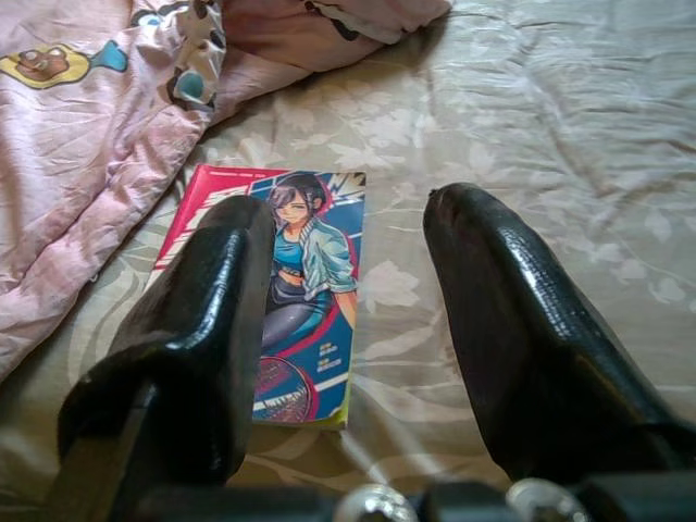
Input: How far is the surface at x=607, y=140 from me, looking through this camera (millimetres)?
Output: That's 443 millimetres.
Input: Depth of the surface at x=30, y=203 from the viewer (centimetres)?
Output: Roughly 32.0 centimetres from the viewpoint.
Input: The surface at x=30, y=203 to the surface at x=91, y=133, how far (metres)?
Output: Approximately 0.084 metres.
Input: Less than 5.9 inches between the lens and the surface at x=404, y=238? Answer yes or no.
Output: No
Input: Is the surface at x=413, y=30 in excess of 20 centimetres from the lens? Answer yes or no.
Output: Yes
